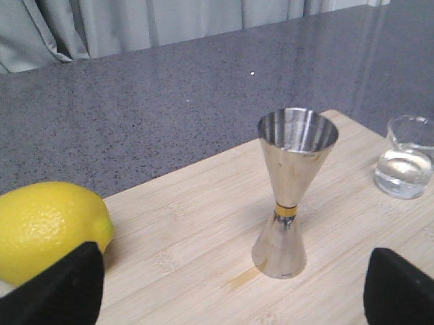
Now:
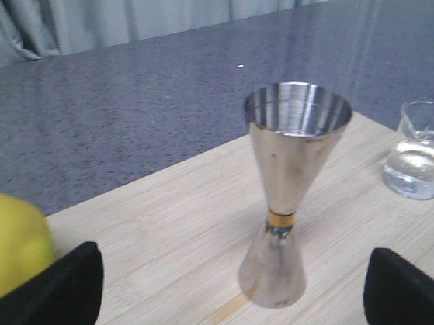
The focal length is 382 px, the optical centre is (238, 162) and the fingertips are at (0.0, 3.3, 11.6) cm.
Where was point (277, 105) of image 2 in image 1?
[283, 125]
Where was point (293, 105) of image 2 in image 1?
[295, 125]
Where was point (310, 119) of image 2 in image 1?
[308, 136]
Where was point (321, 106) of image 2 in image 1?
[317, 126]
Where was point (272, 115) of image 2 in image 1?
[278, 132]
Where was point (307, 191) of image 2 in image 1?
[306, 190]
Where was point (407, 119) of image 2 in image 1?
[392, 133]
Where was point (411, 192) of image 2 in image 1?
[397, 193]
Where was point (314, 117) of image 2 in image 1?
[311, 134]
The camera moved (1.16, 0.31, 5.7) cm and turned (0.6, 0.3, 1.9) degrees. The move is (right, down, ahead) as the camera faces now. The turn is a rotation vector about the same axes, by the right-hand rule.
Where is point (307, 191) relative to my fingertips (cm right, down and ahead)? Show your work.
Same point in image 1: (306, 190)
Lens distortion: small
Corrected for the turn = (306, 190) rotated by (-0.6, -0.3, -1.9) degrees = (305, 192)
Disparity in x = 305 - 307 = -2 px, too small to triangulate
Depth: about 18.5 cm
Right of the camera = (x - centre x) * depth / focal length = (307 - 238) * 18.5 / 382 = 3.3 cm
Down from the camera = (y - centre y) * depth / focal length = (191 - 162) * 18.5 / 382 = 1.4 cm
Offset = (right, down, depth) - fingertips = (3.3, 1.4, 18.5) - (0.0, 3.3, 11.6) = (3.3, -1.9, 6.9) cm
Between the fingers? no
